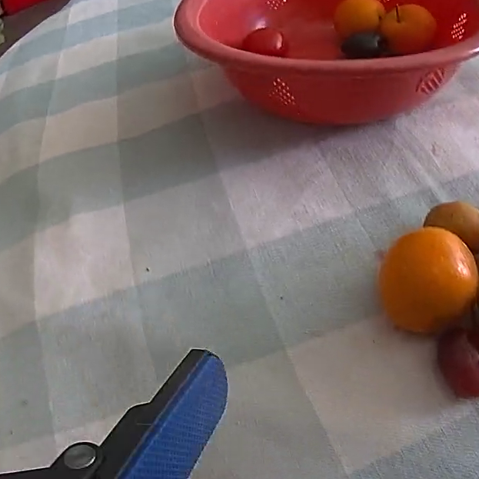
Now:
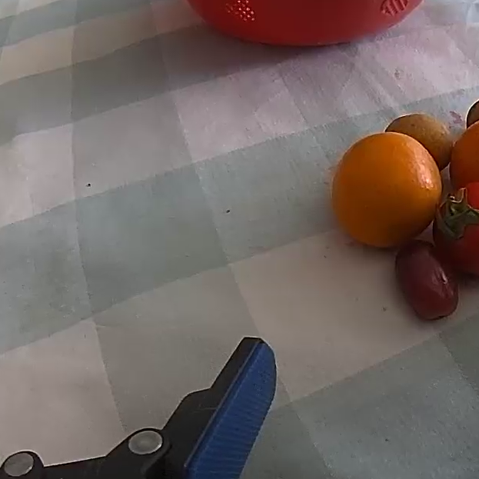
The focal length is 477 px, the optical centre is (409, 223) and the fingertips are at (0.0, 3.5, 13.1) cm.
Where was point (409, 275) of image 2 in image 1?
[449, 359]
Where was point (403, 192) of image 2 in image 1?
[443, 287]
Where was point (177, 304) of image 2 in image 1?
[239, 387]
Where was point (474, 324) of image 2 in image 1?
out of view
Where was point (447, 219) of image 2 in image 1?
out of view
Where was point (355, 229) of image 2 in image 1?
[400, 317]
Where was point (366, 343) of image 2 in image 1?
[411, 420]
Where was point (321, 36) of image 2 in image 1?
[361, 117]
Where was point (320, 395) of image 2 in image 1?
[371, 468]
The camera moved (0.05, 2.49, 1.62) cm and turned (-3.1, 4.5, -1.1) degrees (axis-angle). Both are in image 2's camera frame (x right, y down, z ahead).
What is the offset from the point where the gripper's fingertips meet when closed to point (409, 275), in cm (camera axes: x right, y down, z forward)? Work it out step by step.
Match in image 1: (449, 359)
Lens distortion: too large to triangulate
Depth ≈ 16.0 cm
Right of the camera = (x - centre x) · depth / focal length = (409 - 409) · 16.0 / 477 = 0.0 cm
Down from the camera = (y - centre y) · depth / focal length = (275 - 223) · 16.0 / 477 = 1.7 cm
From the fingertips = (right, down, depth) - fingertips = (0.0, 1.7, 16.0) - (0.0, 3.5, 13.1) = (0.0, -1.8, 2.9) cm
Between the fingers? no
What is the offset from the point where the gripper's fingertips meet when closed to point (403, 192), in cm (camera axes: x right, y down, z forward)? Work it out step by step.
Match in image 1: (443, 287)
Lens distortion: small
Without the rotation = (443, 287) rotated by (3.1, -4.5, 1.1) degrees = (404, 261)
Disparity in y = 261 - 192 = 69 px
Pixels from centre = 261 - 223 = 38 px
Depth = (focal length · move down - pixels from centre · move ahead) / disparity = (477 · 2.49 - 38 · 1.62) / 69 = (1187.73 - 61.56) / 69 = 1126.17 / 69 = 16.3 cm
Right of the camera = (x - centre x) · depth / focal length = (403 - 409) · 16.3 / 477 = -0.2 cm
Down from the camera = (y - centre y) · depth / focal length = (192 - 223) · 16.3 / 477 = -1.1 cm
From the fingertips = (right, down, depth) - fingertips = (-0.2, -1.1, 16.3) - (0.0, 3.5, 13.1) = (-0.2, -4.6, 3.2) cm
Between the fingers? no
